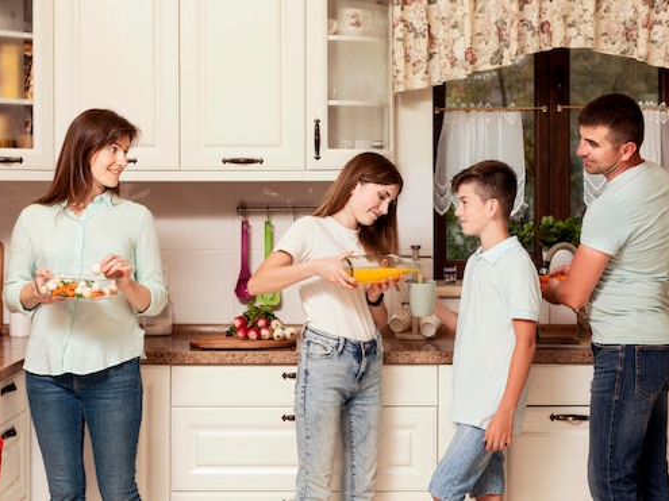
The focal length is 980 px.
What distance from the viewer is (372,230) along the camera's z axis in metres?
2.68

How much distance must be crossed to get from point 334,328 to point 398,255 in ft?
0.88

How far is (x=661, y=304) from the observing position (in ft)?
8.63

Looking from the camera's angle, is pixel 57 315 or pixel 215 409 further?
pixel 215 409

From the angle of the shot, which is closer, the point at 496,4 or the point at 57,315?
the point at 57,315

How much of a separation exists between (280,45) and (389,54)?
1.33 feet

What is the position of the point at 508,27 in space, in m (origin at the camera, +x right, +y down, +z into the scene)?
(0.60, -0.77, 3.36)

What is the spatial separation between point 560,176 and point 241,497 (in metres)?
1.69

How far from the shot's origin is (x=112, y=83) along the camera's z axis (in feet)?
10.3

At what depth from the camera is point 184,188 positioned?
352 centimetres

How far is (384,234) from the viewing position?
2684 millimetres

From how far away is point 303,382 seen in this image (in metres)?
2.63

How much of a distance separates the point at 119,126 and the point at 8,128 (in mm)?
783

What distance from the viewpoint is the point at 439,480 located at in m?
2.51

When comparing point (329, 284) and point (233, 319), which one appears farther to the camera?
point (233, 319)

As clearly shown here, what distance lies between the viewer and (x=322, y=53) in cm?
316

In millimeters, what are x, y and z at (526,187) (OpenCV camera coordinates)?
(734, -243, 3736)

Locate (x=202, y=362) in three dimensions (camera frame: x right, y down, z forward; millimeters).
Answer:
(-405, 343, 2999)

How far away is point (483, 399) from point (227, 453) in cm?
91

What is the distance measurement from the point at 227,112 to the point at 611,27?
1361mm

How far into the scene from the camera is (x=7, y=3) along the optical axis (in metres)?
3.12
